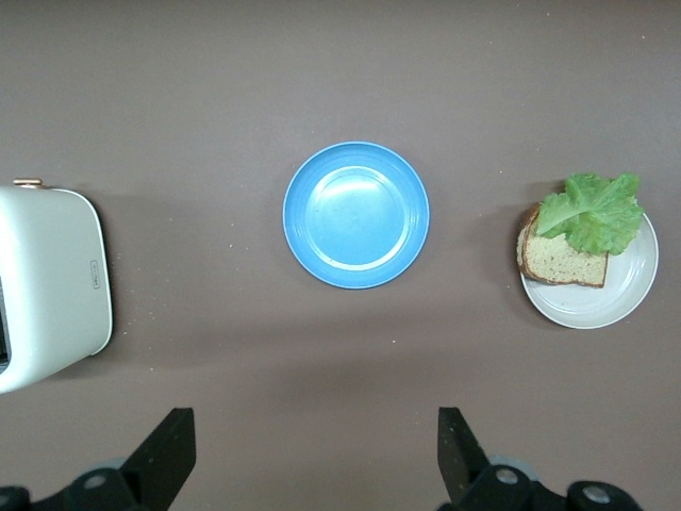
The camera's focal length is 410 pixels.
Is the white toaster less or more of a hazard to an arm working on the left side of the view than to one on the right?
More

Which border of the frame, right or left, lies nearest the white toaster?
Left

